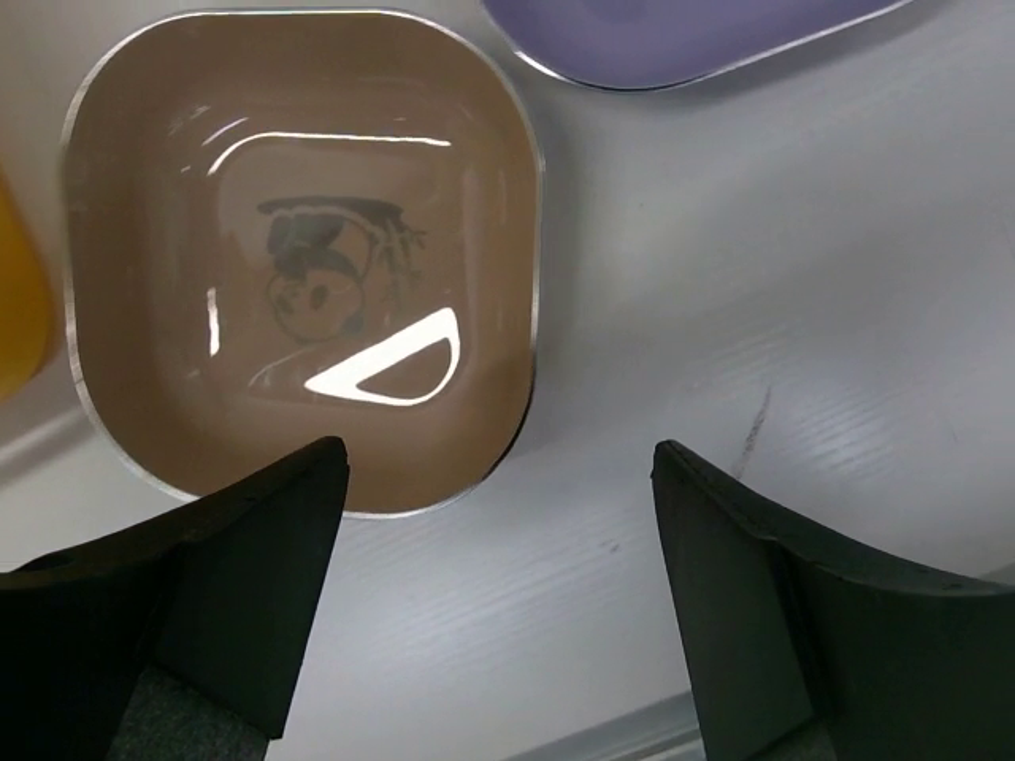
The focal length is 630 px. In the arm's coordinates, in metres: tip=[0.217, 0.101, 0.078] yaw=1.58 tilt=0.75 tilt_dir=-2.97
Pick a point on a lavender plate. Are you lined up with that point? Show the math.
Lavender plate: pixel (597, 43)
Going straight down, the gripper lands at: (523, 420)
Offset right in the picture ≈ 0.019 m
Offset up in the picture ≈ 0.116 m
Picture right, in the arm's axes = (cos(yaw), sin(yaw)) = (cos(1.58), sin(1.58)) = (-0.009, 1.000)
Picture up, in the arm's axes = (-sin(yaw), cos(yaw)) = (-1.000, -0.009)
Move = offset right × picture right + offset up × picture up = 0.019 × (-0.009, 1.000) + 0.116 × (-1.000, -0.009) = (-0.116, 0.018) m
Target = tip + move = (0.217, 0.101) + (-0.116, 0.018) = (0.101, 0.119) m
Length of the move = √((-0.116)² + 0.018²) = 0.117 m
Lined up (within 0.02 m)? 0.117 ≥ 0.02, so no
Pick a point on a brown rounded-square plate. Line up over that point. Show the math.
Brown rounded-square plate: pixel (302, 189)
Going straight down, the gripper lands at: (523, 420)
Offset right in the picture ≈ -0.079 m
Offset up in the picture ≈ 0.073 m
Picture right, in the arm's axes = (cos(yaw), sin(yaw)) = (cos(1.58), sin(1.58)) = (-0.009, 1.000)
Picture up, in the arm's axes = (-sin(yaw), cos(yaw)) = (-1.000, -0.009)
Move = offset right × picture right + offset up × picture up = -0.079 × (-0.009, 1.000) + 0.073 × (-1.000, -0.009) = (-0.072, -0.080) m
Target = tip + move = (0.217, 0.101) + (-0.072, -0.080) = (0.145, 0.021) m
Length of the move = √((-0.072)² + (-0.080)²) = 0.108 m
Lined up before moving (within 0.02 m)? 0.108 ≥ 0.02, so no
